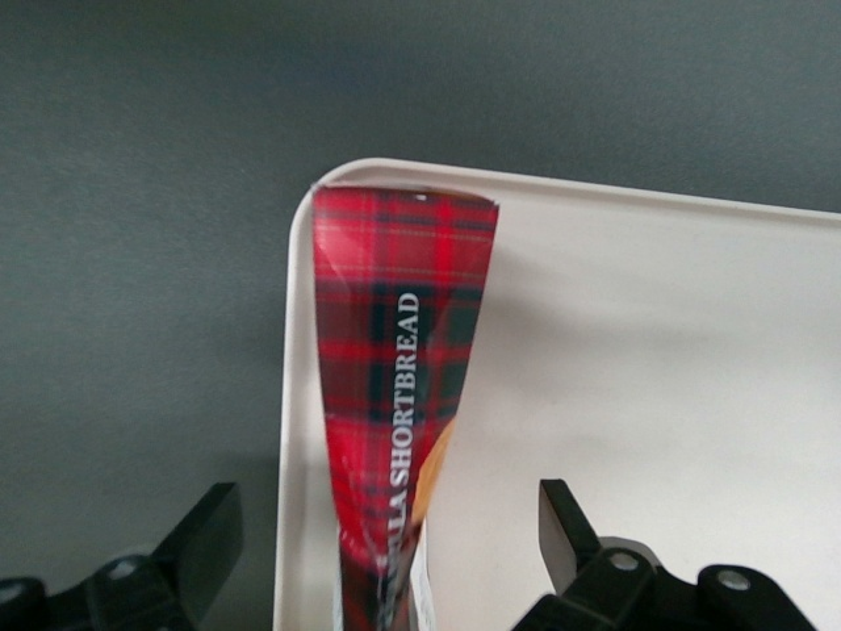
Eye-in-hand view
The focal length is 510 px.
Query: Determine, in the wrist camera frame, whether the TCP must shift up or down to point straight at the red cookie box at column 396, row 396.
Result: It's up.
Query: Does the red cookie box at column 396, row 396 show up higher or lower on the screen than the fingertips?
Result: The red cookie box at column 396, row 396 is higher in the photo.
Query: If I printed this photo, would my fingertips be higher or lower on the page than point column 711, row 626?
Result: In the photo, the fingertips appear higher than point column 711, row 626.
